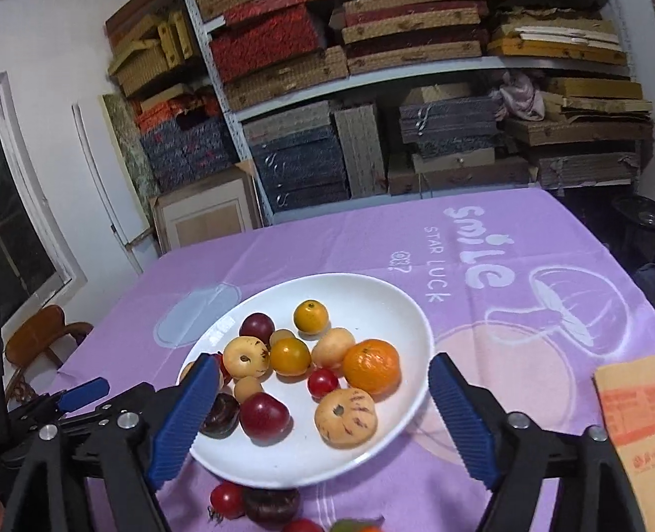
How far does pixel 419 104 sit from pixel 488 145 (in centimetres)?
33.0

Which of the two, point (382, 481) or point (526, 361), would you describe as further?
point (526, 361)

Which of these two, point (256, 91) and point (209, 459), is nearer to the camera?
point (209, 459)

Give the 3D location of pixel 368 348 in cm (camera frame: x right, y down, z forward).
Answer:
(3.3, 6.6, 24.0)

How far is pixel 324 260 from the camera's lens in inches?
19.32

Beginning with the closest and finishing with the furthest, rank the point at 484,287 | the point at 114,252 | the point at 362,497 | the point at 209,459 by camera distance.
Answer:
the point at 362,497
the point at 209,459
the point at 484,287
the point at 114,252

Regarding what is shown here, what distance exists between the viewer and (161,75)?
1.20 metres

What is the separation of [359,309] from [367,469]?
18.0cm

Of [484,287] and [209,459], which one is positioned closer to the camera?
[209,459]

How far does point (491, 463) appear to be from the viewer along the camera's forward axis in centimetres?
6.0

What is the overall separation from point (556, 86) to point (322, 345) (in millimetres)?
1375

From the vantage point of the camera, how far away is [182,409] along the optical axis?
8.0 cm

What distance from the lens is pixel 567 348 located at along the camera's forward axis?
0.725 ft

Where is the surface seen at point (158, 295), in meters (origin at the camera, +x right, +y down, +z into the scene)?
(-0.347, 0.057, 0.563)

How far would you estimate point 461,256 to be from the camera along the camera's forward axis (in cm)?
39.6

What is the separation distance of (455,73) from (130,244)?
177.2 cm

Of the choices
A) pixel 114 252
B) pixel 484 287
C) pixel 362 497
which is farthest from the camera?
pixel 114 252

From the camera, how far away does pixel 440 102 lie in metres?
1.05

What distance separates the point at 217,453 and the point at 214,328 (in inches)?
6.40

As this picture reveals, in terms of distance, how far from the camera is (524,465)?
53 mm

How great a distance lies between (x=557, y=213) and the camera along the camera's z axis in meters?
0.42

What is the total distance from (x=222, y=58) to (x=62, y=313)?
1.15 m

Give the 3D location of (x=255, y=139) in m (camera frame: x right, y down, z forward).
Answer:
(-0.324, -0.571, 1.286)
